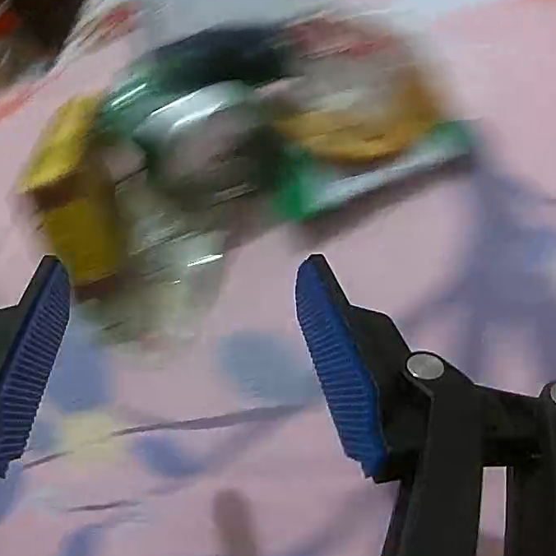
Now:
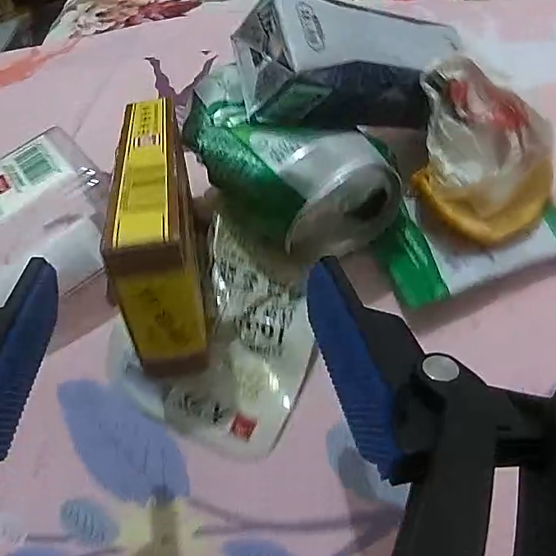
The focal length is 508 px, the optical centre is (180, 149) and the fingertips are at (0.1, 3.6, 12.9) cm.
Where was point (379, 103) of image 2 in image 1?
[251, 58]
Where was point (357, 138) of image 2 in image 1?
[223, 88]
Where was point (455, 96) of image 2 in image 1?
[310, 38]
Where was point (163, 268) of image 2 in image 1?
[61, 204]
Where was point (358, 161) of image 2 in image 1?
[222, 106]
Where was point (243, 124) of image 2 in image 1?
[145, 96]
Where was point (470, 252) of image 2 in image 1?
[356, 174]
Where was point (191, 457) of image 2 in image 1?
[117, 371]
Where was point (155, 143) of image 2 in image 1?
[71, 123]
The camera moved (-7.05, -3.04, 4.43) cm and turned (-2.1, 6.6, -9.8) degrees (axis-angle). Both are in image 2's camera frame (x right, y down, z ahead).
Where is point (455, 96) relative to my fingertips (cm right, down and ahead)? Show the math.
In image 1: (310, 38)
Lens distortion: too large to triangulate
Depth by eye ≈ 19.2 cm
Right of the camera ≈ 11.6 cm
Down from the camera ≈ -2.2 cm
From the fingertips = (right, down, depth) - fingertips = (11.6, -2.2, 19.2) - (0.1, 3.6, 12.9) = (11.5, -5.8, 6.3) cm
Between the fingers? no
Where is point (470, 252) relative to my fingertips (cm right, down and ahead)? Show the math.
In image 1: (356, 174)
Lens distortion: too large to triangulate
Depth by eye ≈ 18.5 cm
Right of the camera ≈ 12.2 cm
Down from the camera ≈ 4.3 cm
From the fingertips = (right, down, depth) - fingertips = (12.2, 4.3, 18.5) - (0.1, 3.6, 12.9) = (12.1, 0.7, 5.6) cm
Between the fingers? no
